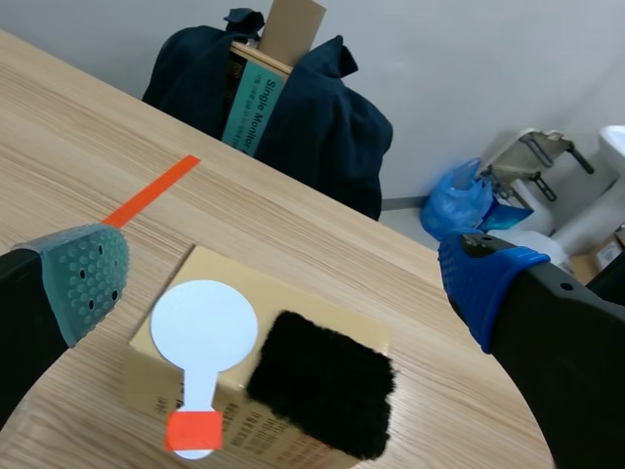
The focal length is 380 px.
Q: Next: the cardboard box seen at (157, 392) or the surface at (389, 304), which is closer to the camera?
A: cardboard box seen at (157, 392)
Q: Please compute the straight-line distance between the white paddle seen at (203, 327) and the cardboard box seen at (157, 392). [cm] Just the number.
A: 5.7
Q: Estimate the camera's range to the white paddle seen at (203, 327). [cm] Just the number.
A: 26.2
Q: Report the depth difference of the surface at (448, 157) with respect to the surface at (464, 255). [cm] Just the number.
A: 181.3
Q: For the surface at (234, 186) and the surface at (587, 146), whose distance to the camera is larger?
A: surface at (587, 146)
